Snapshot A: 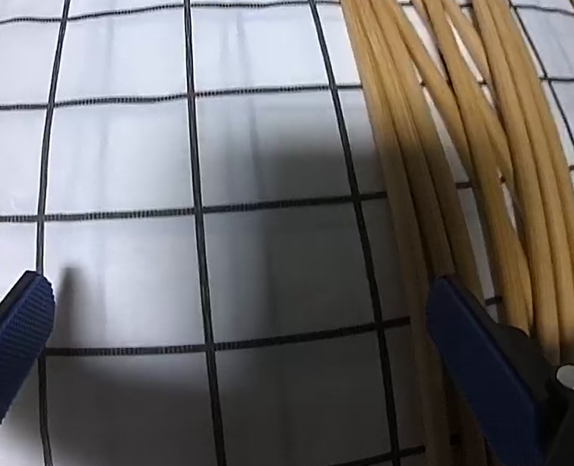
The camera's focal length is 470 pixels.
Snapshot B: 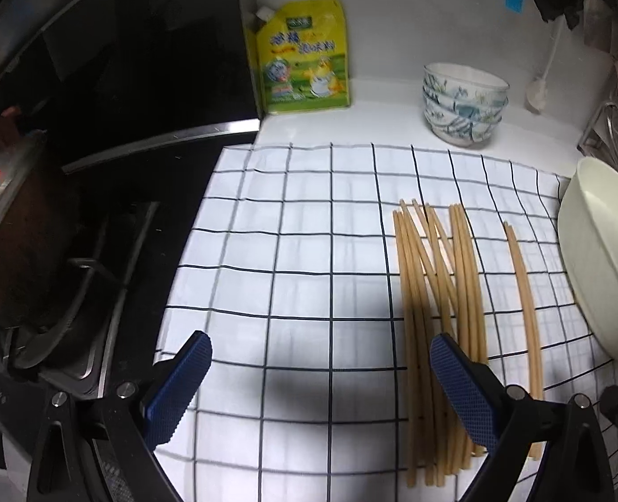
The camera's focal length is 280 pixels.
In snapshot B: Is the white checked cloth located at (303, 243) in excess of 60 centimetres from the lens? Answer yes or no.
no
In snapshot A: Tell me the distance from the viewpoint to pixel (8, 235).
Somewhere near 12.1 centimetres.
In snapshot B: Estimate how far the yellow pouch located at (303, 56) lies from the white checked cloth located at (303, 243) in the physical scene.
Around 27.9 centimetres.
